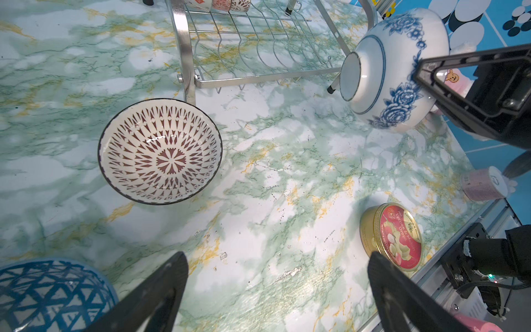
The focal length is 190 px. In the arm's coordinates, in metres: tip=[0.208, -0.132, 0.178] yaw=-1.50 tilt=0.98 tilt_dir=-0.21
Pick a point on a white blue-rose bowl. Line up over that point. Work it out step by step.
White blue-rose bowl: at (396, 69)
Spot straight below the gripper: (223, 255)
Offset right in the image ≈ 0.105 m
Offset up in the image ≈ 0.142 m
Image right, in the arm's axes = (cos(yaw), sin(yaw)) = (cos(-1.50), sin(-1.50)) = (0.071, -0.997)
Image up, in the arm's axes = (-sin(yaw), cos(yaw)) = (0.997, 0.071)
Move = offset right × image right + offset up × image up = 0.105 × (0.071, -0.997) + 0.142 × (0.997, 0.071) = (0.149, -0.095) m
New position = tip + move = (0.208, -0.132) + (0.149, -0.095) = (0.357, -0.227) m
Length of the move = √(0.149² + (-0.095)²) = 0.177 m
Lined up before moving (within 0.02 m)? 0.177 ≥ 0.02, so no
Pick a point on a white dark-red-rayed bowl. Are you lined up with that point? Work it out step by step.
White dark-red-rayed bowl: at (159, 151)
Spot straight below the gripper: (223, 255)
Offset right in the image ≈ -0.095 m
Offset up in the image ≈ 0.112 m
Image right, in the arm's axes = (cos(yaw), sin(yaw)) = (cos(-1.50), sin(-1.50)) = (0.071, -0.997)
Image up, in the arm's axes = (-sin(yaw), cos(yaw)) = (0.997, 0.071)
Move = offset right × image right + offset up × image up = -0.095 × (0.071, -0.997) + 0.112 × (0.997, 0.071) = (0.105, 0.103) m
New position = tip + move = (0.208, -0.132) + (0.105, 0.103) = (0.313, -0.029) m
Length of the move = √(0.105² + 0.103²) = 0.147 m
Lined up (within 0.02 m)? 0.147 ≥ 0.02, so no
